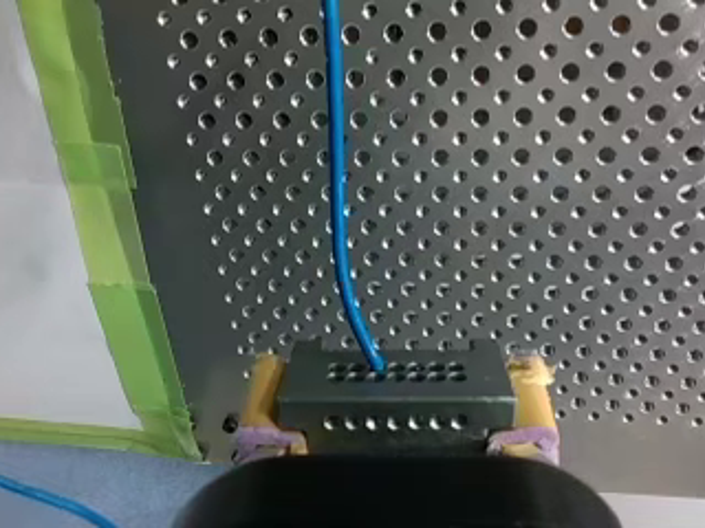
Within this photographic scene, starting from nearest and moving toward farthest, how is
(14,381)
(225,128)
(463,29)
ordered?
(463,29)
(225,128)
(14,381)

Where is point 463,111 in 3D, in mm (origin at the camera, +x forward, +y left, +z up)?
(319, -54, 74)

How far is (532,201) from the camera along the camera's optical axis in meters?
0.335

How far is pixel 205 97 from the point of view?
34.2 centimetres

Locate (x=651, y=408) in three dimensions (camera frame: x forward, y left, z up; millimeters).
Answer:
(390, -180, -87)

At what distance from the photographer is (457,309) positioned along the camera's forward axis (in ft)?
1.240

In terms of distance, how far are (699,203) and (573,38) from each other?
0.104m

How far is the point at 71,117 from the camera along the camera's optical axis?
36.4 centimetres

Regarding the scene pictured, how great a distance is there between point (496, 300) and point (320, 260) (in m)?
0.102

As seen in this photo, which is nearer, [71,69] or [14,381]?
[71,69]

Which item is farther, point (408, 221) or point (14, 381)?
point (14, 381)

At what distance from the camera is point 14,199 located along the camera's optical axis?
0.403 meters

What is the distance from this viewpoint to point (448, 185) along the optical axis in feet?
1.115

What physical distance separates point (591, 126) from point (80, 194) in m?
0.279

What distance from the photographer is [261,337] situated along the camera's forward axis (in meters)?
0.418

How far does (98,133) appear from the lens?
1.199ft

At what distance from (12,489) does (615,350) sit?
478 millimetres
